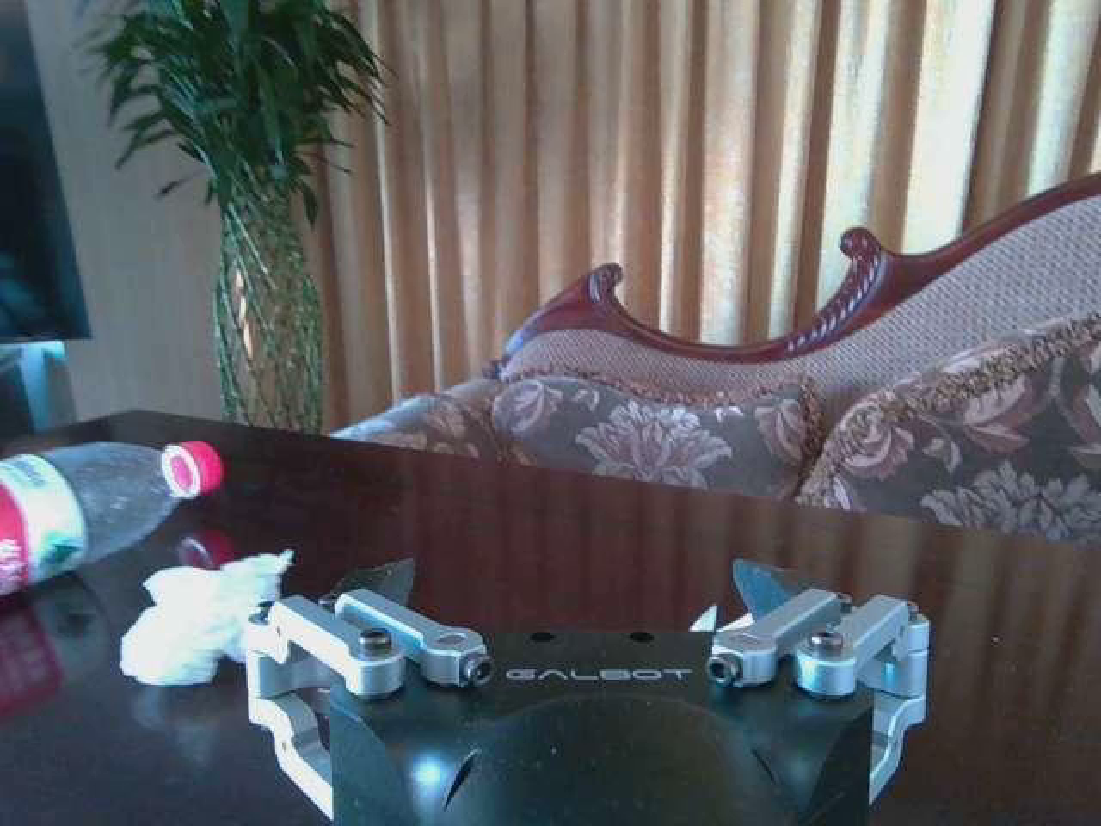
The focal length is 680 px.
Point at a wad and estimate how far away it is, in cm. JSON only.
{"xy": [195, 616], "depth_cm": 25.8}
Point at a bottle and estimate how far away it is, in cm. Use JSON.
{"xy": [78, 503], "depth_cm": 33.3}
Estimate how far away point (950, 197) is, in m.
1.72
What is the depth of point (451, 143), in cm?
234.7
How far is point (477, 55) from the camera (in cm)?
222.3
